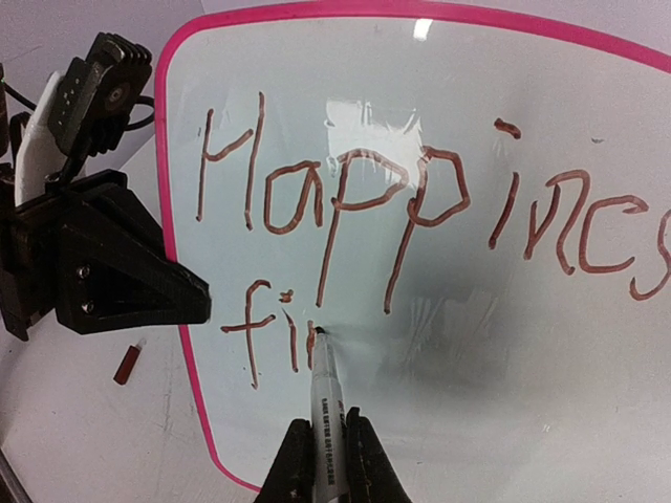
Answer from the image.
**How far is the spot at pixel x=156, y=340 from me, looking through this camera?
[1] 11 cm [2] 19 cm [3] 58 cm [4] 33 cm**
4

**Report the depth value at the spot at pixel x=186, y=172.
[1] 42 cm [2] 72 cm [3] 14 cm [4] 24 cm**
3

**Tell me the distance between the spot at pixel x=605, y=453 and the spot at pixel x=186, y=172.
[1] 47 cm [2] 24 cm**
2

